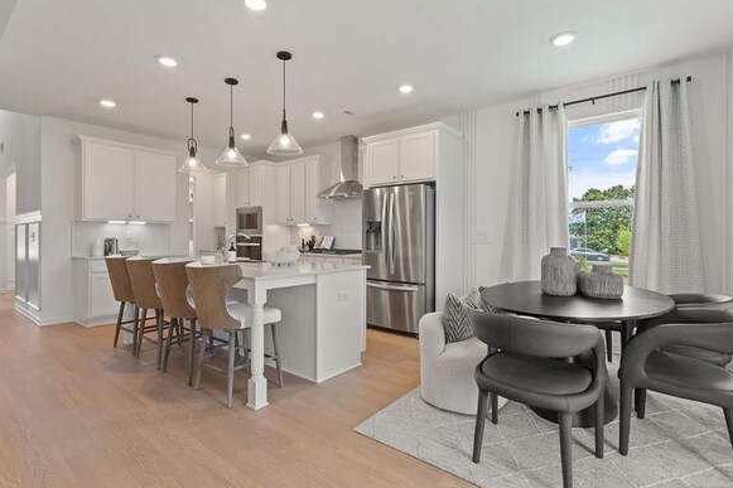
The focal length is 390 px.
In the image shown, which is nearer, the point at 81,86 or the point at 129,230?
the point at 81,86

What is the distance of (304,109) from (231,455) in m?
3.68

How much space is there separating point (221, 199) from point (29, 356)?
13.1 ft

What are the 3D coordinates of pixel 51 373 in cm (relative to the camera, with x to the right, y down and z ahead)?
(-265, 109, 316)

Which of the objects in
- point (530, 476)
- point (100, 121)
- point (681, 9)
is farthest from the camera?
point (100, 121)

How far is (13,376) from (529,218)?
16.2 ft

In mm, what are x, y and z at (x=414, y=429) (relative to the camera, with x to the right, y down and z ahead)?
(283, 1101, 2306)

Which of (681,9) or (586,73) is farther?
(586,73)

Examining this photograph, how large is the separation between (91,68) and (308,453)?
3.68 metres

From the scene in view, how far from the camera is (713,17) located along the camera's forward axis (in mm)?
2715

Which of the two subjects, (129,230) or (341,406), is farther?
(129,230)

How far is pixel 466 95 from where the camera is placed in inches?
164

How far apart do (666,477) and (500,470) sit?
0.77 metres

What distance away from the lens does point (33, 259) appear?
5.12m

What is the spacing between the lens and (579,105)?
3.98 meters

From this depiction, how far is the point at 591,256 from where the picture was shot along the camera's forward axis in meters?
4.07

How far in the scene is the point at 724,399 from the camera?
1794 mm

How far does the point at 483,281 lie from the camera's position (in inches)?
183

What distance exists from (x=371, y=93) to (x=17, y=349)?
4478mm

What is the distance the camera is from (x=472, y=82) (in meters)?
3.80

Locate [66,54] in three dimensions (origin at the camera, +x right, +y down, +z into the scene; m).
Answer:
(-2.48, -1.56, 3.10)

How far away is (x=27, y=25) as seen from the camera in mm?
2641

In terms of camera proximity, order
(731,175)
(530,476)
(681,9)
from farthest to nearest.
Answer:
(731,175), (681,9), (530,476)
